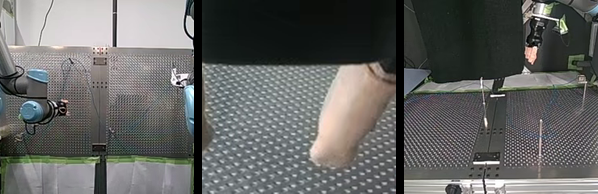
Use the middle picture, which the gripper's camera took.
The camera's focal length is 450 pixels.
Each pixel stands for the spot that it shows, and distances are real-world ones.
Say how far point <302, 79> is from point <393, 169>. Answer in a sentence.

distance from point <302, 79> to point <393, 169> is roughly 251 mm

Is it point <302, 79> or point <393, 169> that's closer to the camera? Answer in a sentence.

The nearer to the camera, of point <302, 79> and point <393, 169>, is point <393, 169>.

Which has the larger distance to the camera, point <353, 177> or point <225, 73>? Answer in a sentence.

Of the pair point <353, 177> and point <225, 73>, the one farther out is point <225, 73>.

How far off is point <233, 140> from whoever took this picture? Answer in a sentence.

The distance from the camera to point <233, 140> is 648 mm.

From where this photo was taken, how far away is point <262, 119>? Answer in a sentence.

The depth of point <262, 119> is 702 mm.

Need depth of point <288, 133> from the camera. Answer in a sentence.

The camera is separated from point <288, 133> by 682 mm.

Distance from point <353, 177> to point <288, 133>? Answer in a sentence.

Taking depth into account, point <288, 133> and point <353, 177> are 118 mm apart.

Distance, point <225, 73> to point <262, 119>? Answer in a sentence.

Taking depth into account, point <225, 73> and point <262, 119> are 146 mm apart.

